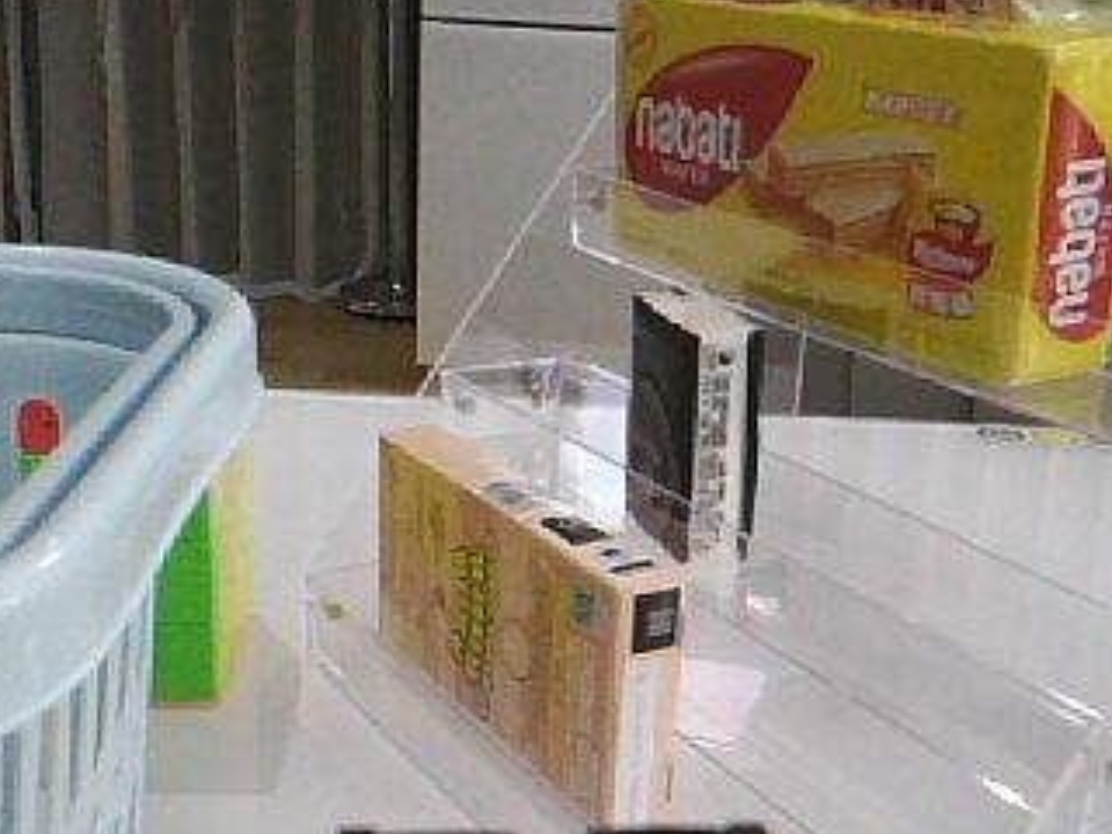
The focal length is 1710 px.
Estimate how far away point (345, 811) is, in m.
0.524
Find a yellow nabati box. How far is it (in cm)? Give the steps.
Location: (915, 178)
Endpoints: (854, 335), (887, 10)
Apparent size = sqrt((887 - 854)^2 + (335 - 10)^2) = 327 px
True size ≈ 9.3 cm
Distance = focal length * true size / apparent size = 1710 * 9.3 / 327 = 48.6 cm
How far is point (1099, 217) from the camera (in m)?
0.451
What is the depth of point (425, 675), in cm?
58.6
